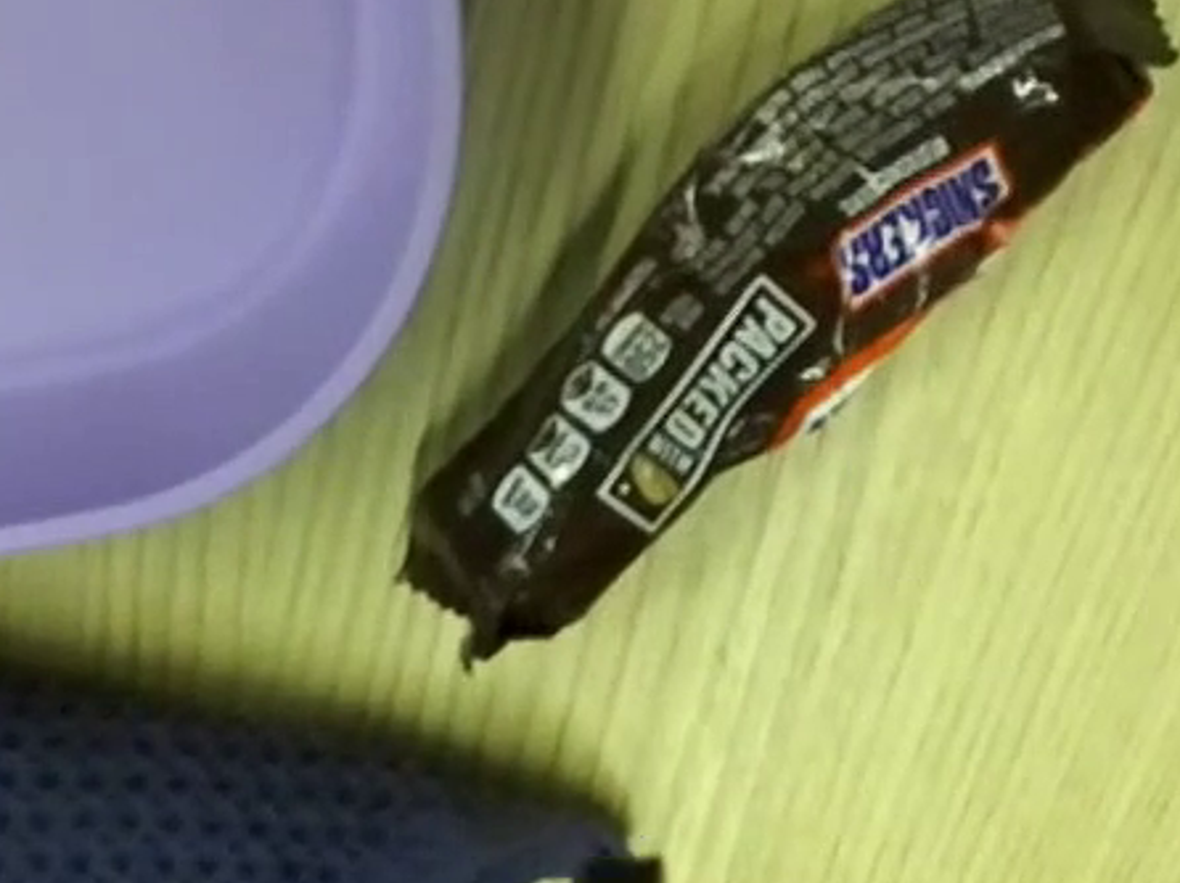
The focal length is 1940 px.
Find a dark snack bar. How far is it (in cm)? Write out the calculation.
Pixel: (922, 130)
Edges: (686, 173), (869, 364)
Span in the image = √((869 - 686)² + (364 - 173)²) = 265 px
Physical span ≈ 3.4 cm
Distance = focal length · physical span / span in the image = 1940 · 3.4 / 265 = 24.9 cm
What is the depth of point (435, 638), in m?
0.29
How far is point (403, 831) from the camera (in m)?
0.28
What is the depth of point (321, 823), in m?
0.28
